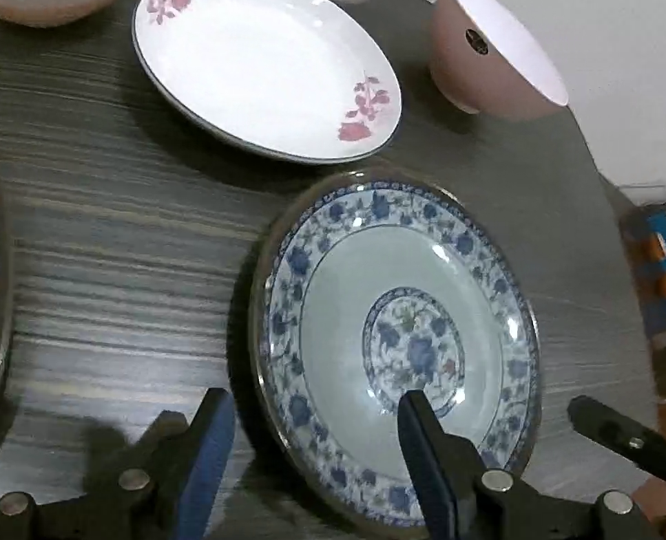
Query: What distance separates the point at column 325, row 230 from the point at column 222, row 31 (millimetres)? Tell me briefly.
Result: About 145 mm apart.
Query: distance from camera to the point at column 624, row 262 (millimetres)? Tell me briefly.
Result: 492 mm or so.
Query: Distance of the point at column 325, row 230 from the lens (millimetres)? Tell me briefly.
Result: About 198 mm.
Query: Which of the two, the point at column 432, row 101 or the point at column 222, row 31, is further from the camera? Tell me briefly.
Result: Probably the point at column 432, row 101.
